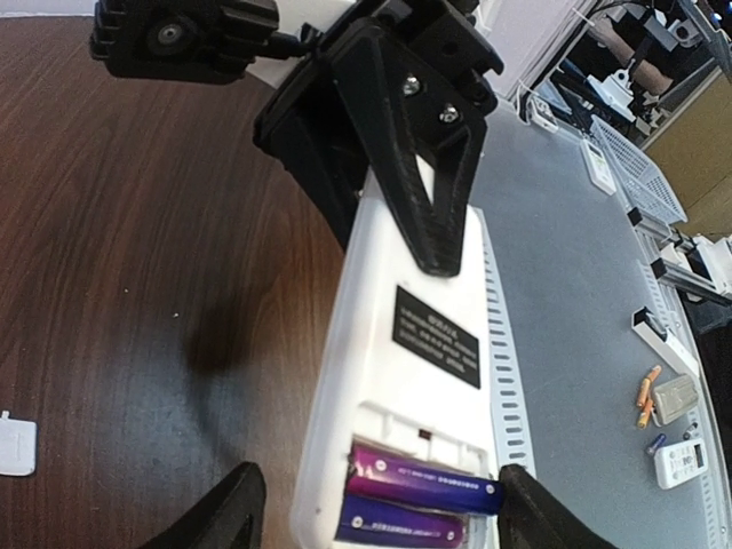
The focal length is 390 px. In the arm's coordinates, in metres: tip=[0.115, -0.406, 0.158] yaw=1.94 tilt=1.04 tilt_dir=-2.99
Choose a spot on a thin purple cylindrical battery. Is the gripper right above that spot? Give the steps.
Thin purple cylindrical battery: at (382, 475)
Where the gripper would land: (379, 485)
Error right in the image ≈ -0.009 m
Error up in the image ≈ 0.000 m
Image right, in the arm's axes = (cos(yaw), sin(yaw)) = (cos(1.94), sin(1.94)) = (-0.361, 0.933)
Image up, in the arm's axes = (-sin(yaw), cos(yaw)) = (-0.933, -0.361)
Move = error right × image right + error up × image up = -0.009 × (-0.361, 0.933) + 0.000 × (-0.933, -0.361) = (0.003, -0.008) m
Target = tip + move = (0.115, -0.406) + (0.003, -0.008) = (0.118, -0.414) m
Length of the move = √(0.003² + (-0.008)²) = 0.009 m
Lined up (within 0.02 m)? 0.009 < 0.02, so yes
